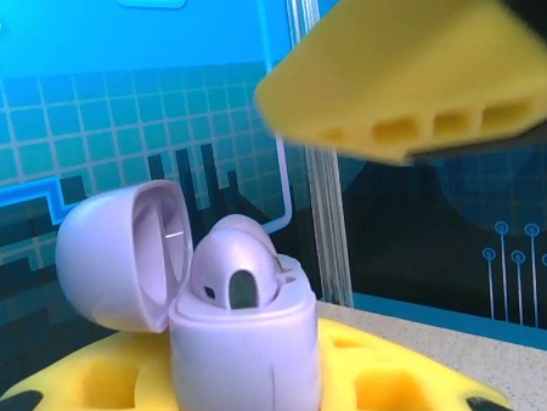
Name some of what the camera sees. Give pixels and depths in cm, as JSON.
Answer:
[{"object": "lid", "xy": [119, 258], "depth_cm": 5.9}, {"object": "lilac charging case", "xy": [247, 367], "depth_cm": 5.6}]

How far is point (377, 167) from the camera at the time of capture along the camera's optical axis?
2.477 ft

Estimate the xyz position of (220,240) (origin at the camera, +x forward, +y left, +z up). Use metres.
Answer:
(0.063, 0.007, -0.004)

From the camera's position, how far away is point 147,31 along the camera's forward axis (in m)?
0.561

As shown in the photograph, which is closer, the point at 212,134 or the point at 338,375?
the point at 338,375

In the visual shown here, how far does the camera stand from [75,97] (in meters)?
0.499

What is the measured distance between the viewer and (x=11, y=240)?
0.457m

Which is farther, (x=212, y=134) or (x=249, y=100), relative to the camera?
(x=249, y=100)

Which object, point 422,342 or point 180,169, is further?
point 422,342

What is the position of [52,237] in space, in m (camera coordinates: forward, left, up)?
(0.489, 0.233, -0.034)

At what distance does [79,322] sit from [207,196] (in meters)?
0.227

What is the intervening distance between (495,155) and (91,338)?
0.553 m

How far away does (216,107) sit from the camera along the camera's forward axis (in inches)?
25.55

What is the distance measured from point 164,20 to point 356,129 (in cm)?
54.7

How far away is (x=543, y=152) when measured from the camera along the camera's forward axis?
60.2cm

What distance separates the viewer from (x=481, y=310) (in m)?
0.711

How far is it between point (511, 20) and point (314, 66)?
1.64 inches

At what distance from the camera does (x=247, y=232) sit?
0.216 ft
